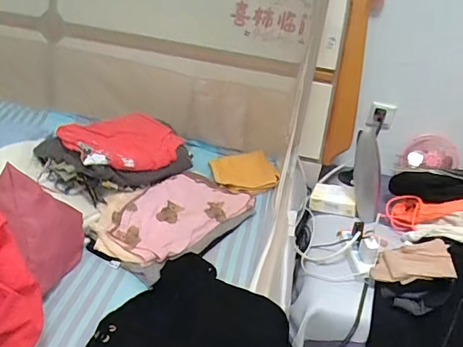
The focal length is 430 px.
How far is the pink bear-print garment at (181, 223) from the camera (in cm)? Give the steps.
Edge pixels: (108, 233), (254, 198)
Physical size ≈ 39.3 cm
Size in pixels = √((254 − 108)² + (233 − 198)²) = 150 px
Distance from the camera = focal length × physical size ÷ size in pixels = 430 × 39.3 ÷ 150 = 112.7 cm
